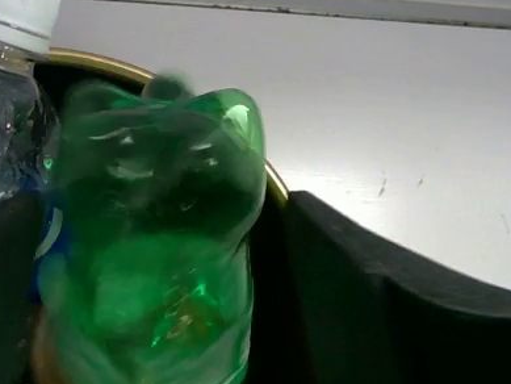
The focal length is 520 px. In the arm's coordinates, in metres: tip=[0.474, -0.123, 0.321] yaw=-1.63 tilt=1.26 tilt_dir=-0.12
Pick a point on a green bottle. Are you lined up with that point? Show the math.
Green bottle: pixel (158, 172)
Going straight down, the gripper lands at: (160, 200)
Gap right in the image ≈ -0.004 m
Gap up in the image ≈ 0.002 m
Image right, in the arm's axes = (cos(yaw), sin(yaw)) = (cos(-1.63), sin(-1.63)) = (-0.059, -0.998)
Image up, in the arm's axes = (-sin(yaw), cos(yaw)) = (0.998, -0.059)
Move = gap right × image right + gap up × image up = -0.004 × (-0.059, -0.998) + 0.002 × (0.998, -0.059) = (0.002, 0.004) m
Target = tip + move = (0.474, -0.123) + (0.002, 0.004) = (0.476, -0.119) m
Length of the move = √(0.002² + 0.004²) = 0.004 m
Lined up (within 0.02 m)? 0.004 < 0.02, so yes
